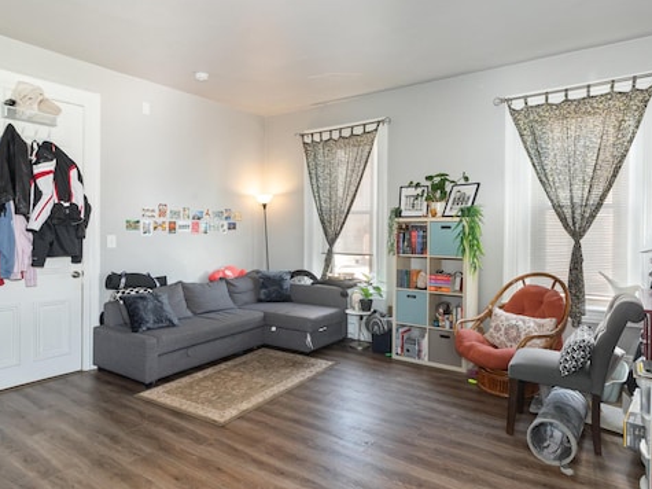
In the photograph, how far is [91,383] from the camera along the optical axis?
142 inches

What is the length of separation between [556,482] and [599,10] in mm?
3090

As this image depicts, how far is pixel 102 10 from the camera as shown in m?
2.93

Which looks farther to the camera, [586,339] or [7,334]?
[7,334]

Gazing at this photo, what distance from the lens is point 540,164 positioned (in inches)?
152

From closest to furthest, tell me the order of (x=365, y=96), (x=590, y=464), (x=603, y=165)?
(x=590, y=464) → (x=603, y=165) → (x=365, y=96)

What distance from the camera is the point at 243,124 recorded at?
558 centimetres

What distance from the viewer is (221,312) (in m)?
4.52

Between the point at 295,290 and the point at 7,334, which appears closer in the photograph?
the point at 7,334

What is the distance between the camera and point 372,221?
504cm

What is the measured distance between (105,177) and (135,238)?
67 centimetres

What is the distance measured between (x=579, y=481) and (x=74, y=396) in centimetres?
348

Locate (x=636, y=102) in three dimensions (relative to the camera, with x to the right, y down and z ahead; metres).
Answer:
(2.52, -1.16, 3.45)

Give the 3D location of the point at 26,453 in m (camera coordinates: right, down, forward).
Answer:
(-1.75, 1.22, 2.48)

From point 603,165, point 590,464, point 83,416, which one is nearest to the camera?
point 590,464

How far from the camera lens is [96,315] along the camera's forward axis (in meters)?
4.00

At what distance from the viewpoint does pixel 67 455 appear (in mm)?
2469

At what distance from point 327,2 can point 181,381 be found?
3194 mm

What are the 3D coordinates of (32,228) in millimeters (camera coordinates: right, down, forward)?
(-2442, -134, 3466)

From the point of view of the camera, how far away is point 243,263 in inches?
223

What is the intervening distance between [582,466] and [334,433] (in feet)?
4.72

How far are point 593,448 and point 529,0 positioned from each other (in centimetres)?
292

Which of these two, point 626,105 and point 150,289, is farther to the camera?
point 150,289
